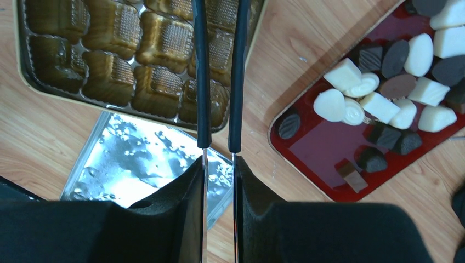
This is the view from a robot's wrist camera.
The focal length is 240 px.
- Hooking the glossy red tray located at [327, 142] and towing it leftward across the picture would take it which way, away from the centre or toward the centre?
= toward the centre
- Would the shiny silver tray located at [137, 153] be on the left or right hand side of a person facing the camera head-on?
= right
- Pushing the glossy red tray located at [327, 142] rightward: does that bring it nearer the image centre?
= no
